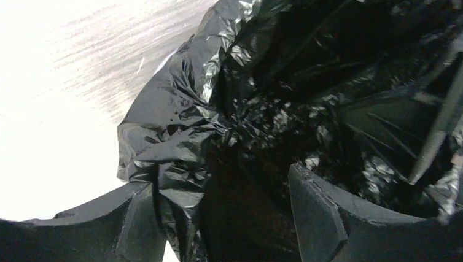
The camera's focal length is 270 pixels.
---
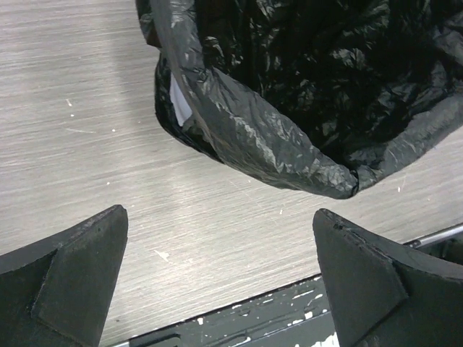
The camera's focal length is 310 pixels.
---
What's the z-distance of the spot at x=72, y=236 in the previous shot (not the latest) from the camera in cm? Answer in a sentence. It's 5.4 cm away.
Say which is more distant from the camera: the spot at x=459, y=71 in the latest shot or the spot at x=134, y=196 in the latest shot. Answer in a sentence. The spot at x=134, y=196 in the latest shot is further away.
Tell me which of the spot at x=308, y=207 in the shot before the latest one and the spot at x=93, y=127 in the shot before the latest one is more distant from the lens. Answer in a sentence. The spot at x=93, y=127 in the shot before the latest one lies farther out.
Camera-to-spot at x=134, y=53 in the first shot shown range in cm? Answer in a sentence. It's about 39.3 cm away.
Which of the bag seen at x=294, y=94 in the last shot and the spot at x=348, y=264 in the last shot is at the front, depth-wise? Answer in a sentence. The closer one is the spot at x=348, y=264 in the last shot.
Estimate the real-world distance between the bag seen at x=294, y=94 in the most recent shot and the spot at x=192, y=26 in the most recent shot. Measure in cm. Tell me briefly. approx 25.5 cm
